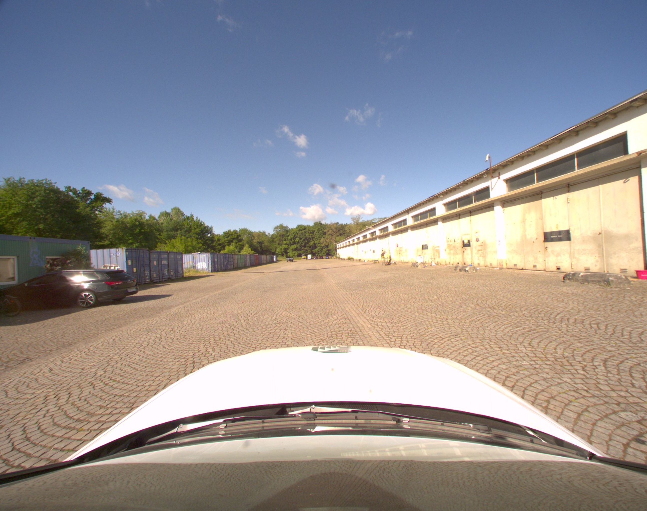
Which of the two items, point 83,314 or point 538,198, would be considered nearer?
point 83,314

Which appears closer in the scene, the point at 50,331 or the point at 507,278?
the point at 50,331

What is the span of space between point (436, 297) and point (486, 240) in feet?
32.5

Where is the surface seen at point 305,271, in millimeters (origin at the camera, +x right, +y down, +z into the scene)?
(-2379, 1846, 25528)

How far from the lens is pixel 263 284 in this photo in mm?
14427

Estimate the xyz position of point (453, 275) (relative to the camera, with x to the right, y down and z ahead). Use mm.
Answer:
(6414, 1067, 12369)

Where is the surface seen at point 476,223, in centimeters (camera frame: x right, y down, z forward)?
(948, -190, 1542)

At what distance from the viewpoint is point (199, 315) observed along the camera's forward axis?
22.3ft

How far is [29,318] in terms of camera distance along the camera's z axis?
753cm

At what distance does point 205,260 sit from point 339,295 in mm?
27092

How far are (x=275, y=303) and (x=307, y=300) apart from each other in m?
1.09

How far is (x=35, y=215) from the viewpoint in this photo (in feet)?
96.7

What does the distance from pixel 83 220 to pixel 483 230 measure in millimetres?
50570

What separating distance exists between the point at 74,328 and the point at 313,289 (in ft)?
25.1

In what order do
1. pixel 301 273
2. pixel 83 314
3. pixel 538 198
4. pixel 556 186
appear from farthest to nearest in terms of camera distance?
pixel 301 273 → pixel 538 198 → pixel 556 186 → pixel 83 314

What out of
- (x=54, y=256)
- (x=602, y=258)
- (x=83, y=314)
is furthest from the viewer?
(x=54, y=256)

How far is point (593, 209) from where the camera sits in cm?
912

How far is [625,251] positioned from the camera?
27.0 feet

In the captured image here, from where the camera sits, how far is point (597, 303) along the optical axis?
17.8 feet

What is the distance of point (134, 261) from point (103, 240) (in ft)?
92.3

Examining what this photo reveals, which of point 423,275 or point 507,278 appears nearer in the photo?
point 507,278

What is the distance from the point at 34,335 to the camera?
5.72m

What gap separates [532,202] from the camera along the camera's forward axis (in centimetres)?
1153
